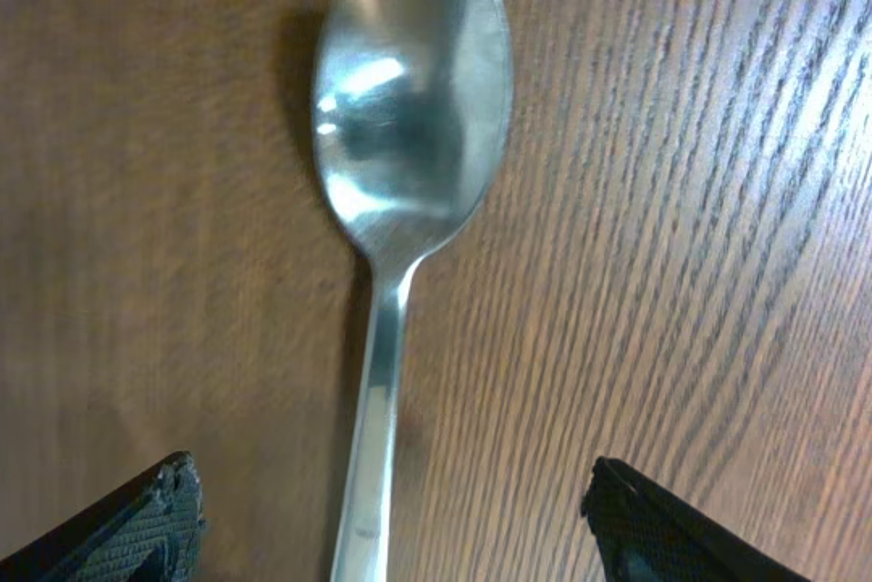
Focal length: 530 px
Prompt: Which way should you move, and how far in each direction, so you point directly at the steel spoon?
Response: Right 0.4 centimeters, up 6.6 centimeters.

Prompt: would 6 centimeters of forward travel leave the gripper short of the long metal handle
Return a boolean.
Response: False

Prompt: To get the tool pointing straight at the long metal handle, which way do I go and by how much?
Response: Left 1.0 centimeters, down 4.8 centimeters.

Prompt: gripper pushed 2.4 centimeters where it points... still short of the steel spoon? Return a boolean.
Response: True

